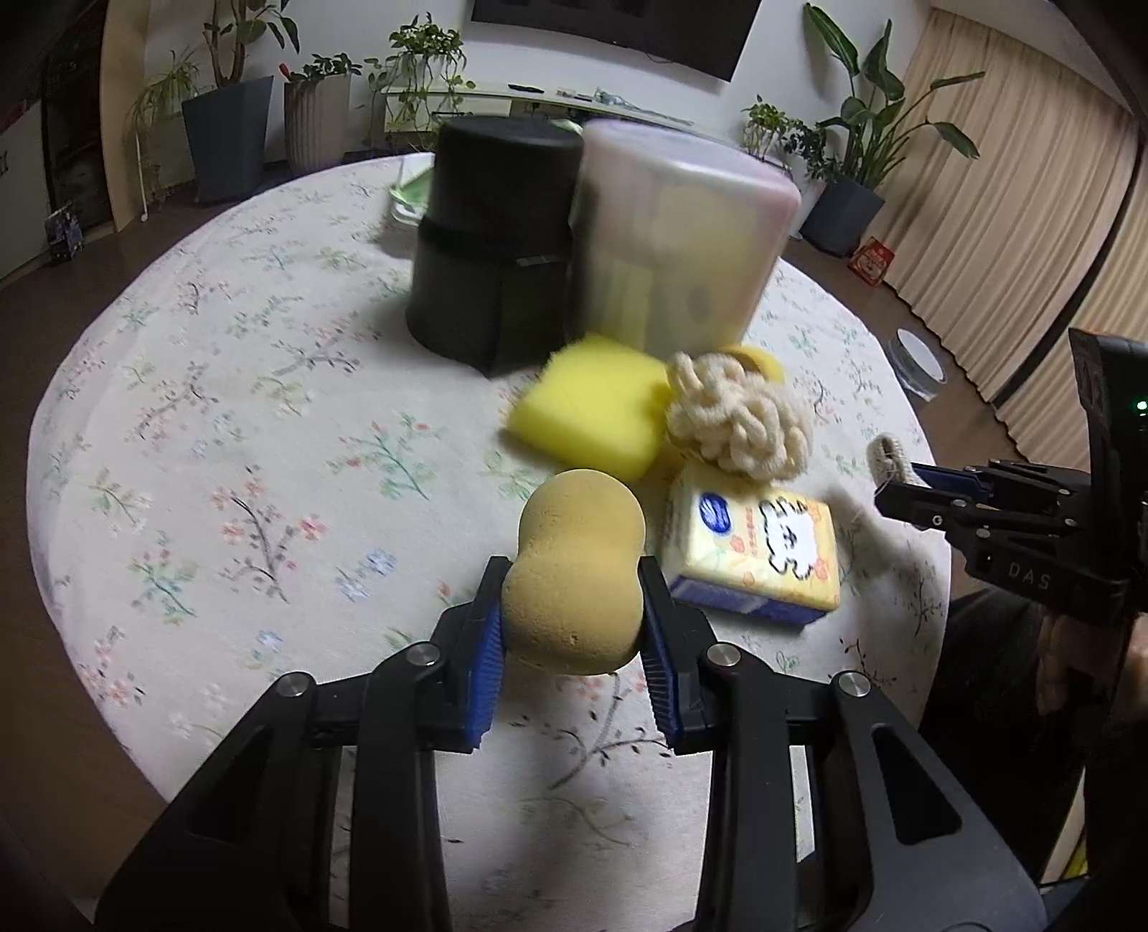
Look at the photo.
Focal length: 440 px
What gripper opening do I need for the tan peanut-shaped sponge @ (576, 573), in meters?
0.030 m
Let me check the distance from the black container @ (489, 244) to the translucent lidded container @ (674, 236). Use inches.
3.1 in
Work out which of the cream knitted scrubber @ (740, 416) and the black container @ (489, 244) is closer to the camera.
The cream knitted scrubber
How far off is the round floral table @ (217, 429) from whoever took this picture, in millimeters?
153 mm
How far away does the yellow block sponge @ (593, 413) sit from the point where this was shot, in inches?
6.9 in
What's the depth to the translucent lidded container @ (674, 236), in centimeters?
17.2 cm
